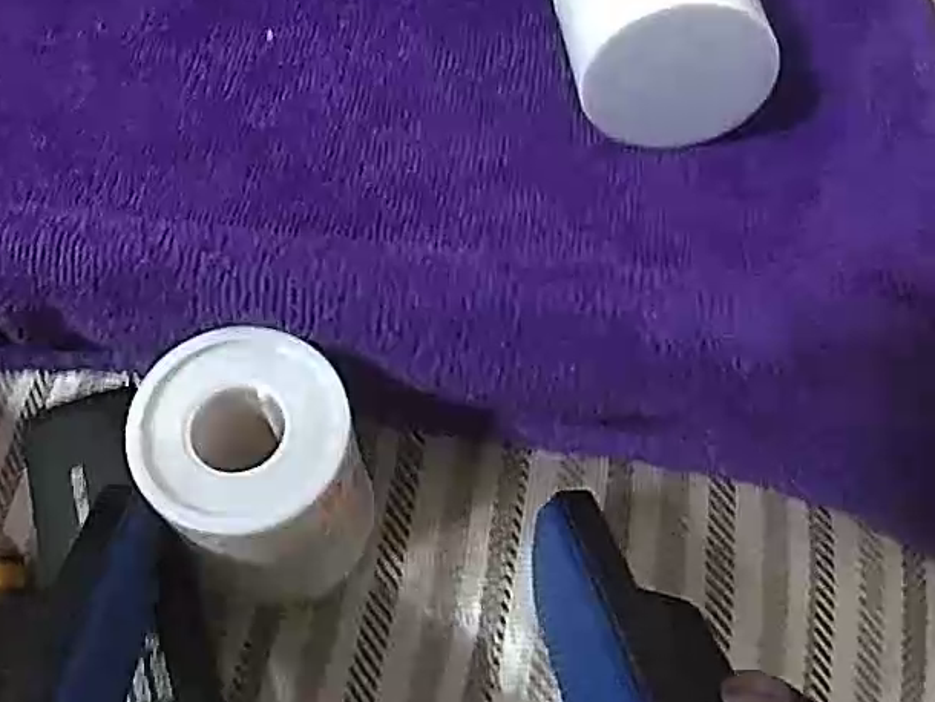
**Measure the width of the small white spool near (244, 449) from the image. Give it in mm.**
27 millimetres

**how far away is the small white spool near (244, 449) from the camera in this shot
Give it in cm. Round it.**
12 centimetres

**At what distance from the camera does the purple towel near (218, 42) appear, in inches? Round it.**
8 inches

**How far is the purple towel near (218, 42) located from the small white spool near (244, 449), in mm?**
100 millimetres

